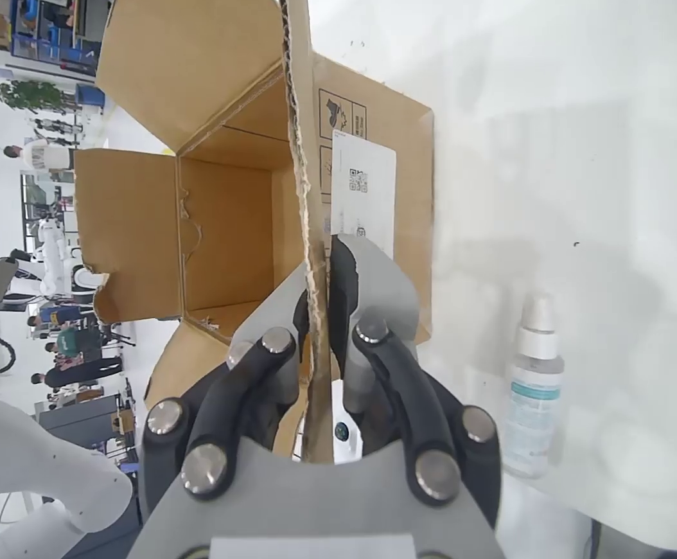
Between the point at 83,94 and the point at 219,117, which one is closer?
the point at 219,117

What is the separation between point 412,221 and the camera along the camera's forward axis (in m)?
0.280

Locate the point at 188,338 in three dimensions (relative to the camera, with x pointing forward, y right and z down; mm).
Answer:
(409, -203, 80)

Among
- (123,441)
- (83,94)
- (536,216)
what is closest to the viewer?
(536,216)

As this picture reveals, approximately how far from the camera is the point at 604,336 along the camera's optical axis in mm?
222

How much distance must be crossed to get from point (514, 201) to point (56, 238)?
2.270m

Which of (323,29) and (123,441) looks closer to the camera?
(323,29)

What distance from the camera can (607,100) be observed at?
0.200 m

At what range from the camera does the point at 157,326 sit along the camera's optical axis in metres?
3.425

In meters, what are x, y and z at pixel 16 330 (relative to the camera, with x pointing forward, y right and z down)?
(4.765, -5.412, 0.880)

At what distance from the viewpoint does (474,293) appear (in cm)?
29.1

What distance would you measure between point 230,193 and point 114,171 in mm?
152

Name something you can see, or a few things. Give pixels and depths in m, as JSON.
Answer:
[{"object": "white spray bottle", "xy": [534, 383], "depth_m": 0.230}]

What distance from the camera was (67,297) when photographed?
187.1cm

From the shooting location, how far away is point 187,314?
0.450m

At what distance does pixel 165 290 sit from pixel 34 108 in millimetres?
7602

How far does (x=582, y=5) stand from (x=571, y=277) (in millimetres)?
204

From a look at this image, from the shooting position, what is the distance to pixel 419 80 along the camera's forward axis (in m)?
0.302
